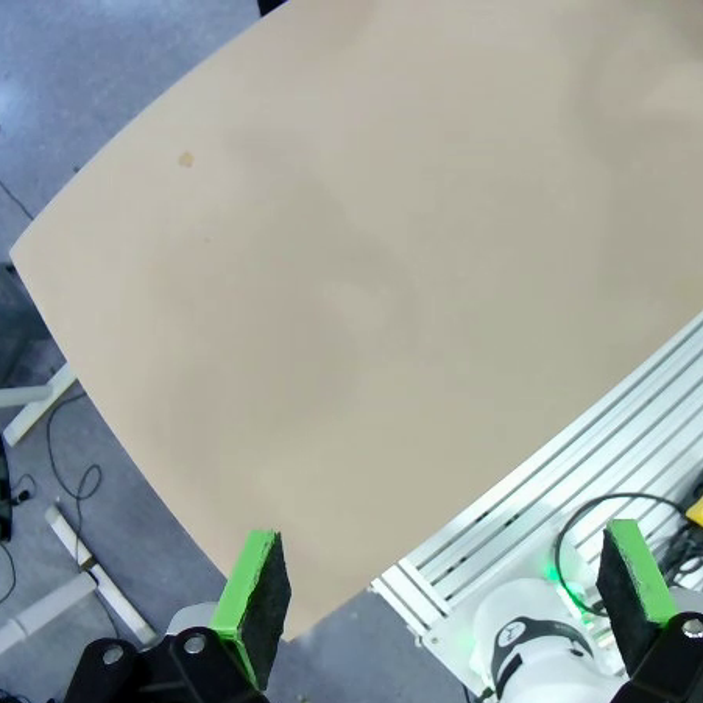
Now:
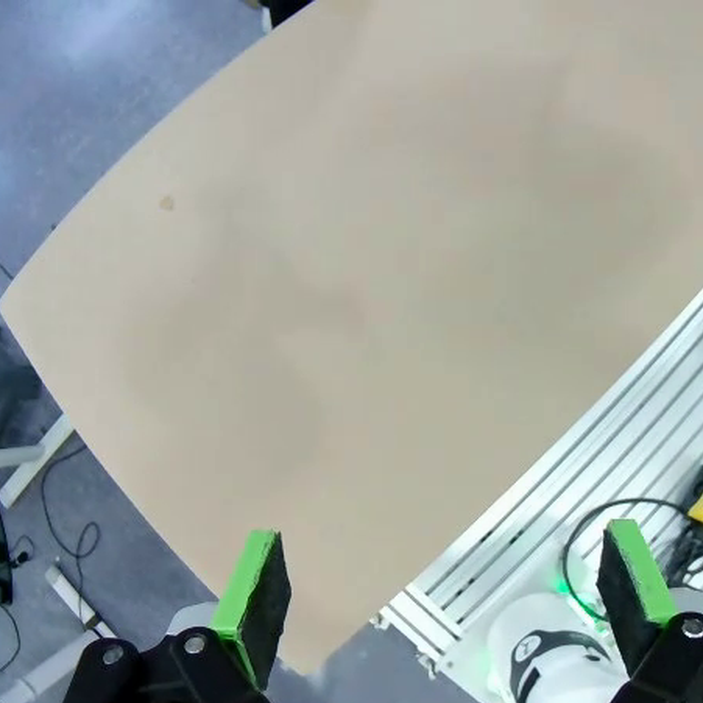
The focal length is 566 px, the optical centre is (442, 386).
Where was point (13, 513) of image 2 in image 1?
[17, 451]
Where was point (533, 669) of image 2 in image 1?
[516, 655]
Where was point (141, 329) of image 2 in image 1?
[151, 286]
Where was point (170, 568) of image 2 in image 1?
[169, 515]
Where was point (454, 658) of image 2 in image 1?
[439, 634]
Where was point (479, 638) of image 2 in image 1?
[466, 617]
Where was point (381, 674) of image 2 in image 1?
[368, 636]
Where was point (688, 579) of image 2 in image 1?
[679, 578]
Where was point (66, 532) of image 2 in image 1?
[68, 473]
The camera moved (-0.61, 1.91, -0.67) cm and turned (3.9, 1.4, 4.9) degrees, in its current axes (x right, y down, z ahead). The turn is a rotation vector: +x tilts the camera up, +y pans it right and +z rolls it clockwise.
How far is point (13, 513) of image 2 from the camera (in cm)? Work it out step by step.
In image 1: (17, 451)
Lens distortion: too large to triangulate
Estimated depth ≈ 137.0 cm
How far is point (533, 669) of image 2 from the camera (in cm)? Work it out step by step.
In image 1: (516, 655)
Lens distortion: too large to triangulate
Estimated depth ≈ 55.3 cm
